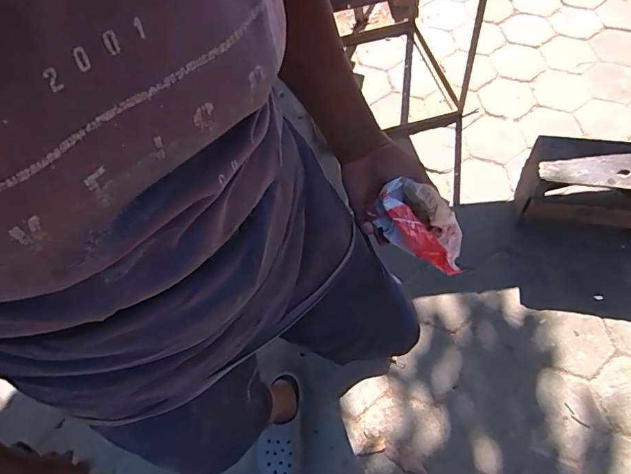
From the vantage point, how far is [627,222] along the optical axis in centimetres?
113.2

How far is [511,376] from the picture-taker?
106.0 cm

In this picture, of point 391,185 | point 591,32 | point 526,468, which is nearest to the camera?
point 391,185

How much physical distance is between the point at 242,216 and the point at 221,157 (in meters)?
0.057

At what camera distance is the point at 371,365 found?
1159 millimetres

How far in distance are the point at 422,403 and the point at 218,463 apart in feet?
1.973

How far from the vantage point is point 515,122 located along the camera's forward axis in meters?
1.465

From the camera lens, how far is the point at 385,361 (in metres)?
1.155

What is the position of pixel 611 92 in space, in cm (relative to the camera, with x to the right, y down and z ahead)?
(101.5, -49.4, 141.7)

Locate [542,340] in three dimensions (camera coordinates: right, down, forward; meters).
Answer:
(0.599, 0.273, 1.103)

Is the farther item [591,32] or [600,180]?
[591,32]

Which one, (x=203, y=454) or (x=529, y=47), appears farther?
(x=529, y=47)

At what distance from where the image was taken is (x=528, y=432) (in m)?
1.002

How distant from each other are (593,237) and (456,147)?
508 millimetres

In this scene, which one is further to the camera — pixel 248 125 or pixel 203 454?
pixel 203 454

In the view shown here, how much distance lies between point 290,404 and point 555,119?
48.69 inches

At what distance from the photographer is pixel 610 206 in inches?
43.93

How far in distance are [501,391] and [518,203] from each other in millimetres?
578

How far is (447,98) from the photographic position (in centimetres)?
151.9

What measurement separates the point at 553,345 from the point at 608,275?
0.855ft

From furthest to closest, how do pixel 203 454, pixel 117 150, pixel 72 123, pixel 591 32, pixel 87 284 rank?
pixel 591 32
pixel 203 454
pixel 87 284
pixel 117 150
pixel 72 123

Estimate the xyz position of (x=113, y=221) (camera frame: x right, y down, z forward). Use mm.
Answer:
(-108, -8, 250)

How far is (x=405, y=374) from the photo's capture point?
1135 mm
